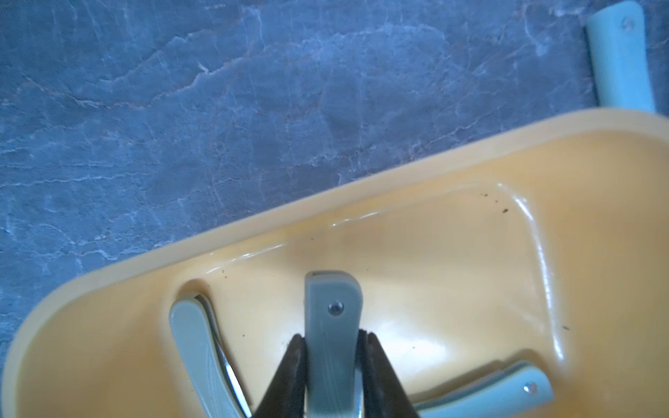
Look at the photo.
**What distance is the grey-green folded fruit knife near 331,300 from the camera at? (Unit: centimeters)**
8.0 cm

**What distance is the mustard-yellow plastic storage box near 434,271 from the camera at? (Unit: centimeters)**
13.3 cm

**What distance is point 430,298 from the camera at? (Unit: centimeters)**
13.4 cm

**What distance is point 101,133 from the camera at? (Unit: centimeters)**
13.4 cm

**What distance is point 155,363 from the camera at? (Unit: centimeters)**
13.9 cm

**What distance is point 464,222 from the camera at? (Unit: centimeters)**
13.0 cm

